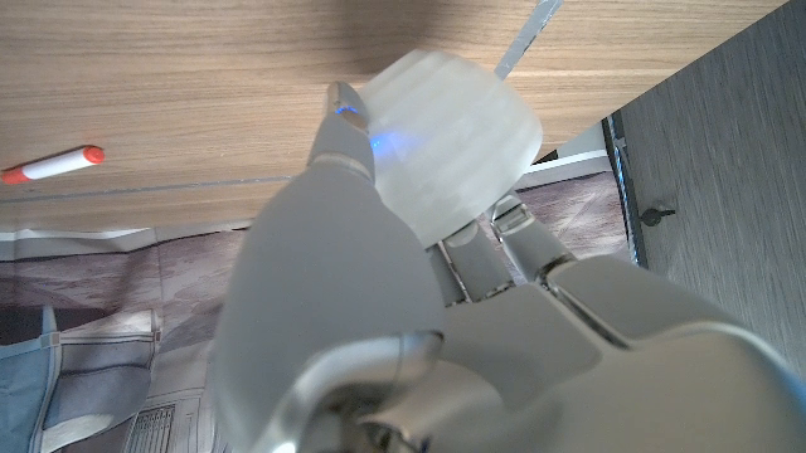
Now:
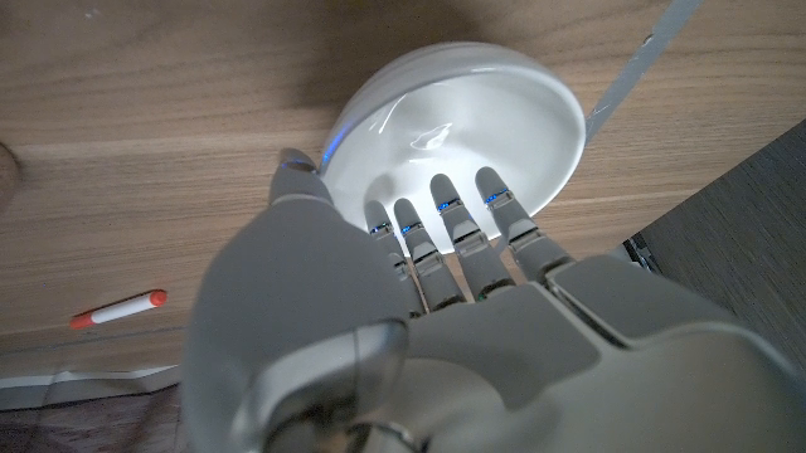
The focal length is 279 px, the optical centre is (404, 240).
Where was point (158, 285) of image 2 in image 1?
[88, 139]
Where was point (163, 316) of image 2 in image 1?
[109, 176]
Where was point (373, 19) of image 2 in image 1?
out of view
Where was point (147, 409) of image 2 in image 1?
[128, 266]
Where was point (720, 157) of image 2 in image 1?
[710, 30]
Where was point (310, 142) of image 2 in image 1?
out of view
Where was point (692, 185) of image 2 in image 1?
[672, 64]
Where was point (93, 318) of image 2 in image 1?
[27, 174]
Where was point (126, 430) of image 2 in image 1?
[112, 283]
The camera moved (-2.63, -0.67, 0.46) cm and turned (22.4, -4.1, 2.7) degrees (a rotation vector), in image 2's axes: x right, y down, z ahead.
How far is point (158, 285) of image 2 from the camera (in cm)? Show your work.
Same point in image 1: (88, 139)
Lens distortion: small, but non-square pixels can throw off triangulation
Depth by eye: about 32.8 cm
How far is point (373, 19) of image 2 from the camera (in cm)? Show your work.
Same point in image 1: out of view, so can't triangulate
Depth by eye: about 13.7 cm
